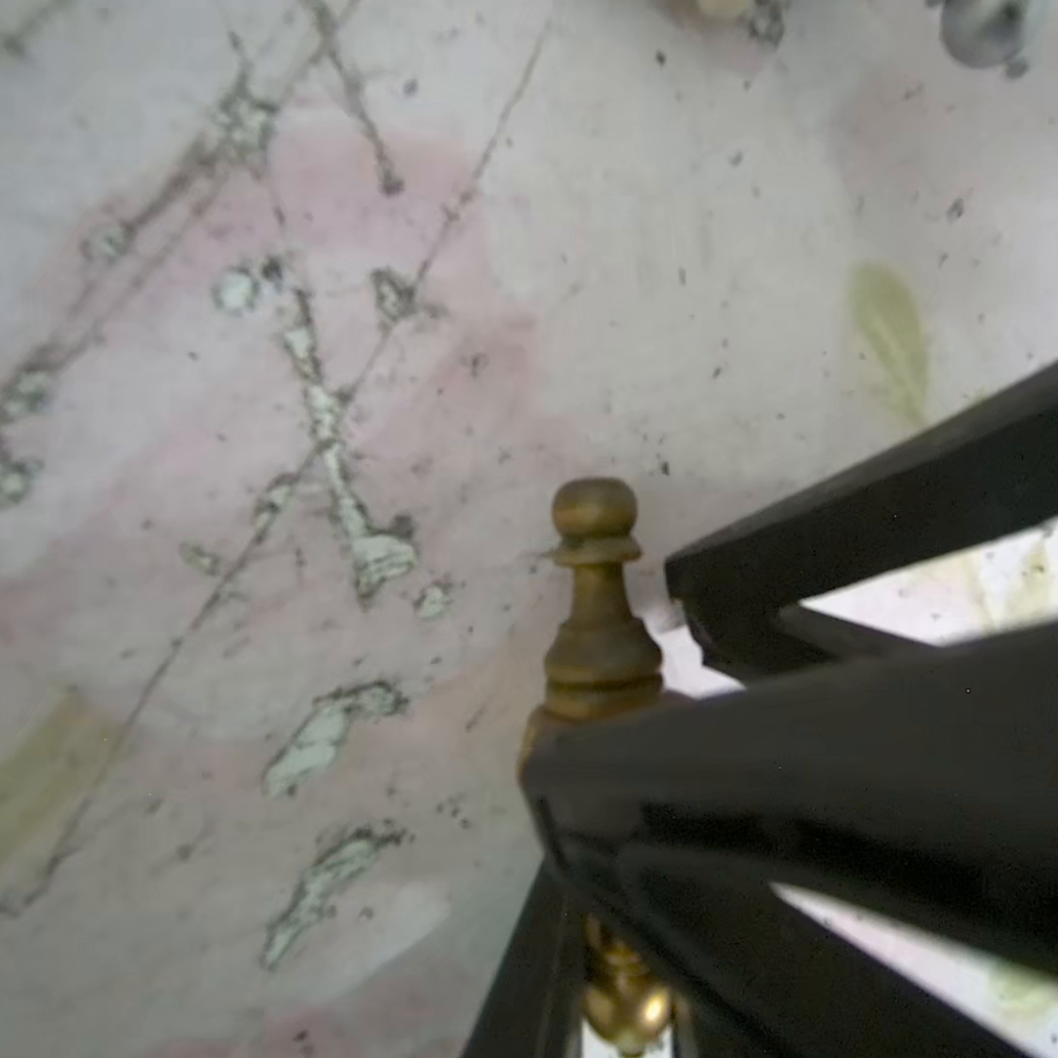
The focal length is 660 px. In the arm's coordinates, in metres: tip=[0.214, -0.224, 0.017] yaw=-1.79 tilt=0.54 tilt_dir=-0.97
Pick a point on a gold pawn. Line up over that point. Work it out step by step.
Gold pawn: pixel (603, 662)
Where the gripper would land: (612, 864)
Offset right in the picture: about -0.008 m
Offset up in the picture: about 0.035 m
Picture right, in the arm's axes = (cos(yaw), sin(yaw)) = (cos(-1.79), sin(-1.79)) = (-0.217, -0.976)
Picture up, in the arm's axes = (-sin(yaw), cos(yaw)) = (0.976, -0.217)
Move = offset right * picture right + offset up * picture up = -0.008 * (-0.217, -0.976) + 0.035 * (0.976, -0.217) = (0.036, 0.000) m
New position = tip + move = (0.214, -0.224) + (0.036, 0.000) = (0.250, -0.224) m
Length of the move = sqrt(0.036^2 + 0.000^2) = 0.036 m
Lined up before moving (within 0.02 m)? 0.036 >= 0.02, so no
